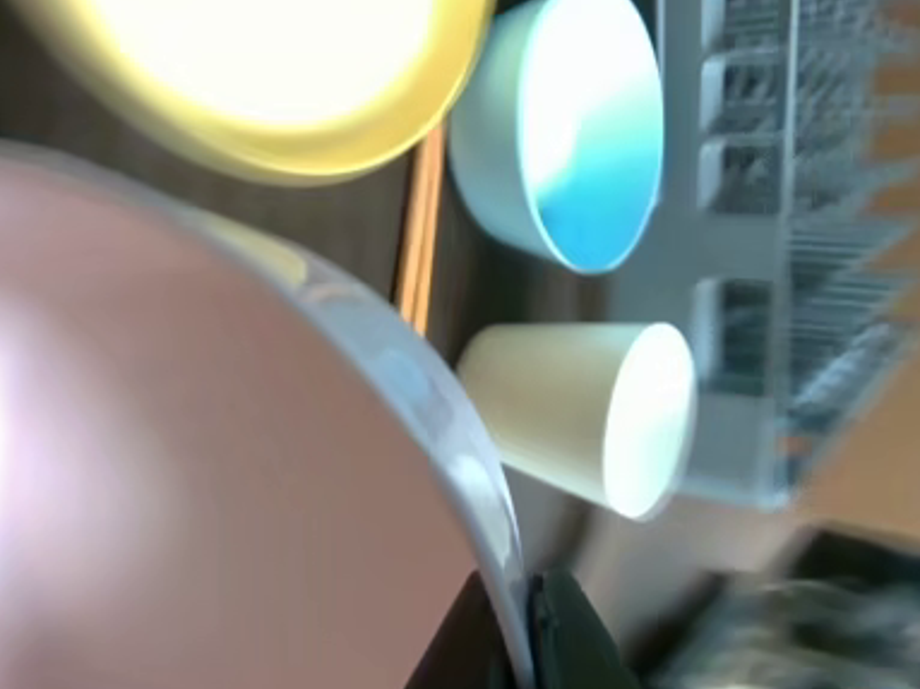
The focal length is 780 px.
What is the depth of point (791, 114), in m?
0.37
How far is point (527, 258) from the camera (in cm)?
37.3
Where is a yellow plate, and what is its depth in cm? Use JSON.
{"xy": [267, 22], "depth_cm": 23.9}
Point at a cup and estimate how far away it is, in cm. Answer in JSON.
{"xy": [582, 387], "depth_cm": 28.9}
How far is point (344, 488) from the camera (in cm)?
13.6
